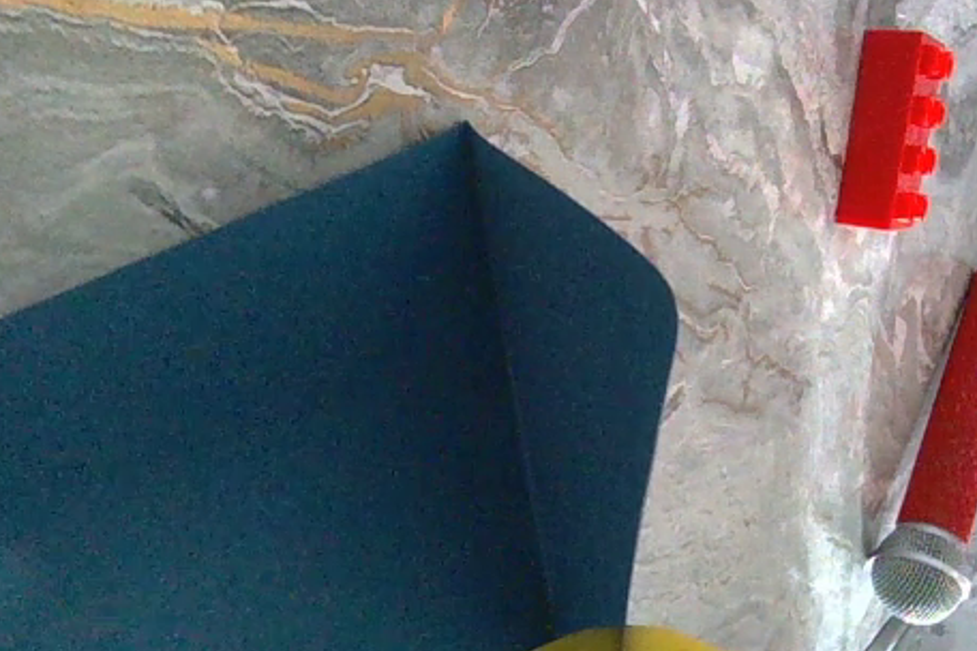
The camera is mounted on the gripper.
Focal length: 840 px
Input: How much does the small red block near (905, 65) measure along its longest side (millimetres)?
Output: 63 mm
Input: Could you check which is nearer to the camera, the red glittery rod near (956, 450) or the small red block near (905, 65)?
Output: the small red block
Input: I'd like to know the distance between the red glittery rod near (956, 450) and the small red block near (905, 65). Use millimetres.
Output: 276 mm
